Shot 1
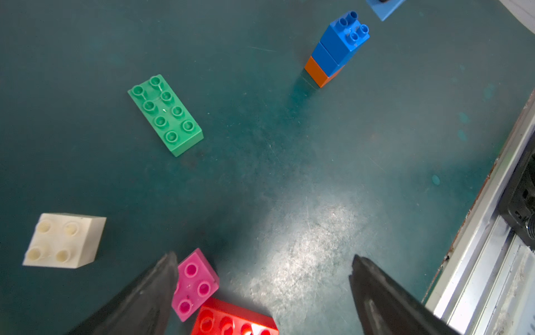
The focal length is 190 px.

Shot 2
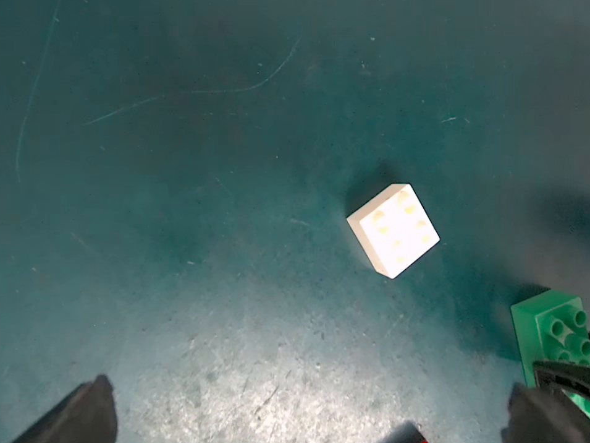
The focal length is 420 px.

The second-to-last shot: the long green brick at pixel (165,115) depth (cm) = 16.1
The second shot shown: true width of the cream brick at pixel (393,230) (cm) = 3.5
